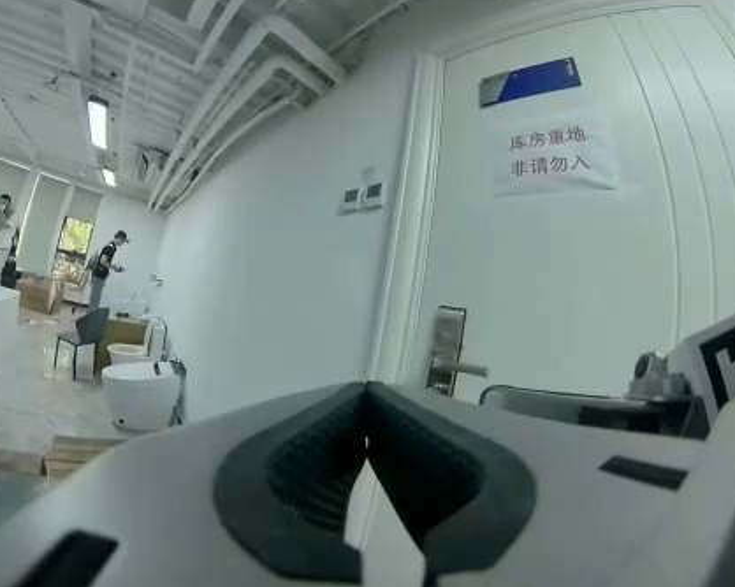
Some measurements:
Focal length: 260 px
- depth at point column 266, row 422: 7.6cm
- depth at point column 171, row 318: 260.6cm
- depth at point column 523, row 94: 54.6cm
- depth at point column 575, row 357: 44.8cm
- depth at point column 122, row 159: 253.1cm
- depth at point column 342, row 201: 96.3cm
